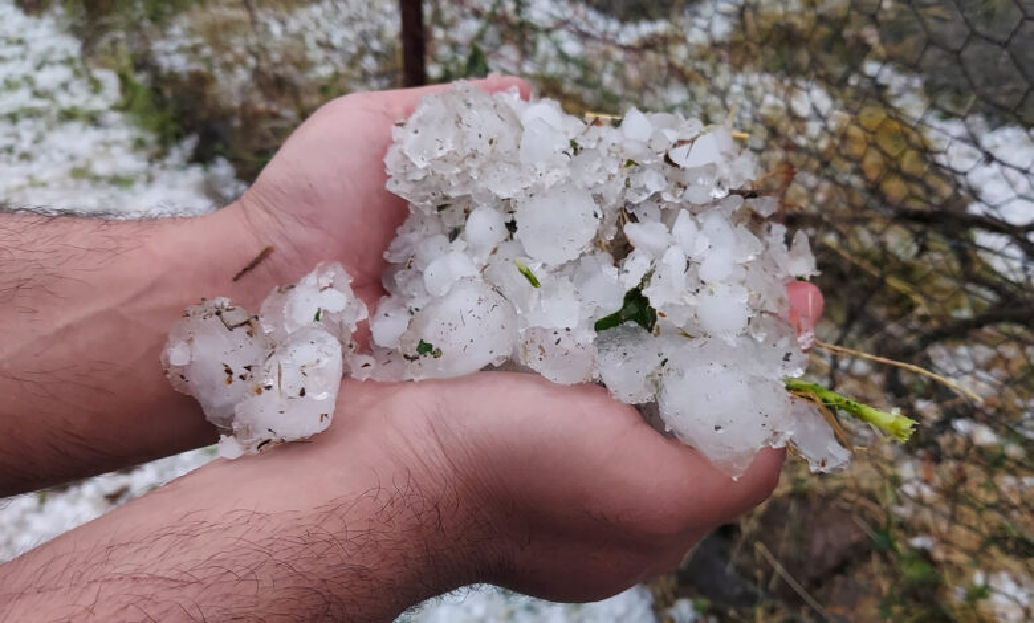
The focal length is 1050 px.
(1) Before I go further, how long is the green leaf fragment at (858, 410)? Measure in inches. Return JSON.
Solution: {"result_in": 1.7}
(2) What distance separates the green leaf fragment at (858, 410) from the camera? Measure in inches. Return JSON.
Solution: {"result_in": 12.7}
